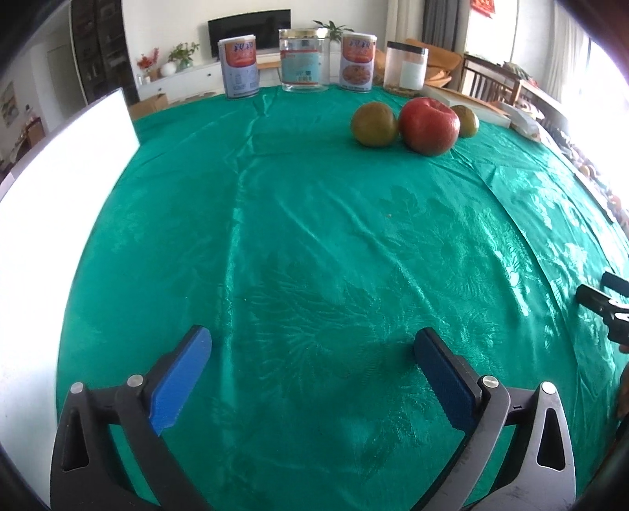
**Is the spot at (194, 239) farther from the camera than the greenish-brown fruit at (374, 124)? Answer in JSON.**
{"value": false}

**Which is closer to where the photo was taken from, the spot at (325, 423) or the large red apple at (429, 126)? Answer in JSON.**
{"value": "spot at (325, 423)"}

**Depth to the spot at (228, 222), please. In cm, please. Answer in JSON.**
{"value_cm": 16}

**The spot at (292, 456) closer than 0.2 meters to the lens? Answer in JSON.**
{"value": true}

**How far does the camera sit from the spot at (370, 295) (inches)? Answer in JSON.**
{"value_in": 5}

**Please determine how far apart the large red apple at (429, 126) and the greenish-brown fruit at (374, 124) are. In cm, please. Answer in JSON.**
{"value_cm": 6}

